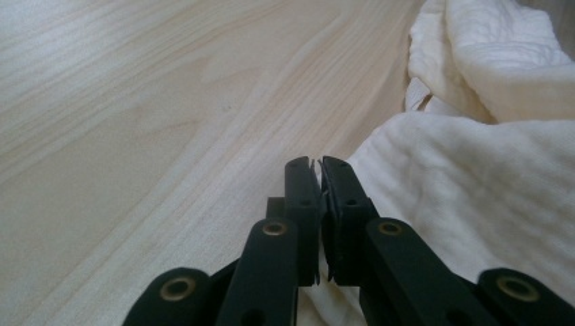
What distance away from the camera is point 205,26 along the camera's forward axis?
0.152 metres

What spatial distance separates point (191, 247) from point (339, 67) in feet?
0.372

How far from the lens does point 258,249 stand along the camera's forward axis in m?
0.064

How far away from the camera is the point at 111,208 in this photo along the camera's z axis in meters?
0.102

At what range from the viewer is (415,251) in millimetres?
62

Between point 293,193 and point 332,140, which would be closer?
point 293,193

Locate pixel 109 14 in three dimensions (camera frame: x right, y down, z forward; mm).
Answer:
(-88, -73, 144)

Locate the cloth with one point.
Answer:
(475, 177)

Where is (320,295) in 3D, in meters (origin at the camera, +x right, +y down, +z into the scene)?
(0.009, 0.037, 0.082)

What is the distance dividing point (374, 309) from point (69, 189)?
0.106 metres

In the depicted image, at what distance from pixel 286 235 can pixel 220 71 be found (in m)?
0.098

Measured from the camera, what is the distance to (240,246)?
10.4cm

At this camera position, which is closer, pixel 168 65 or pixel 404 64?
pixel 168 65

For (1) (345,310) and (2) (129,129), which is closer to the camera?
(1) (345,310)

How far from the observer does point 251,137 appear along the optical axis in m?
0.125

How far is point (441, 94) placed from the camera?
15.7cm

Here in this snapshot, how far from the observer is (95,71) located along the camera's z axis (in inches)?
5.00
